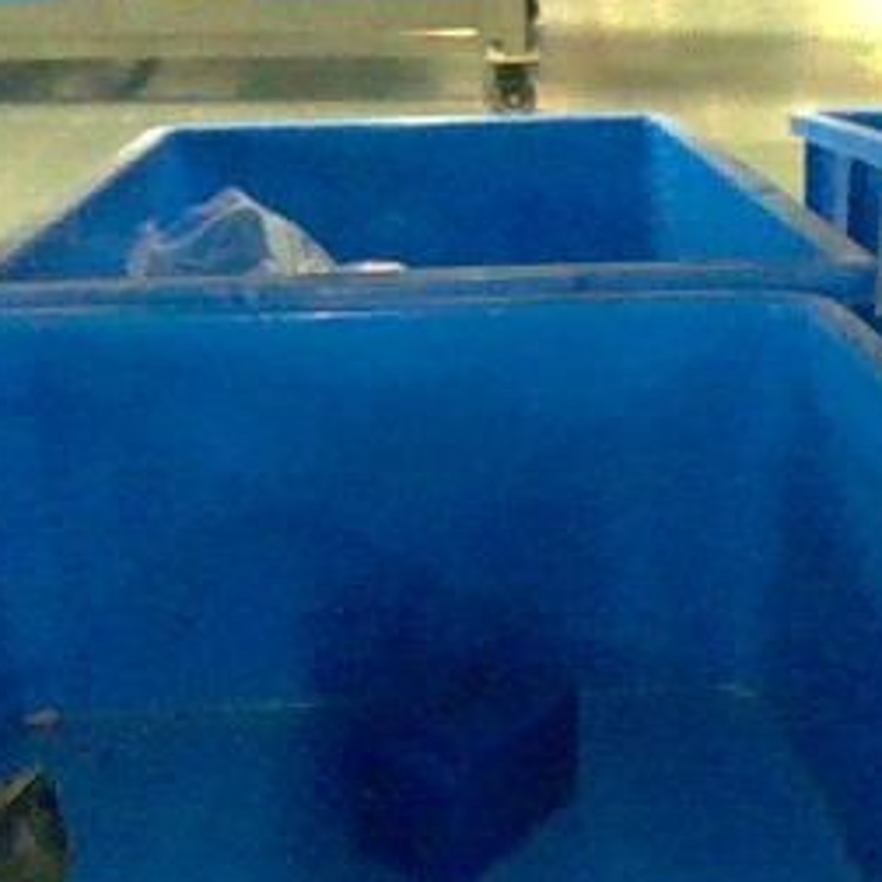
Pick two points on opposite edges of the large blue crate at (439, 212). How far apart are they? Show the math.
Physical span ~ 34.6 cm
Opposite edges: (53, 214), (806, 211)
Apparent span = sqrt((806 - 53)**2 + (214 - 211)**2) = 753 px
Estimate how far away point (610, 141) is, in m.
0.929
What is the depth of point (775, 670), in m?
0.510
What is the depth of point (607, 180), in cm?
93.7
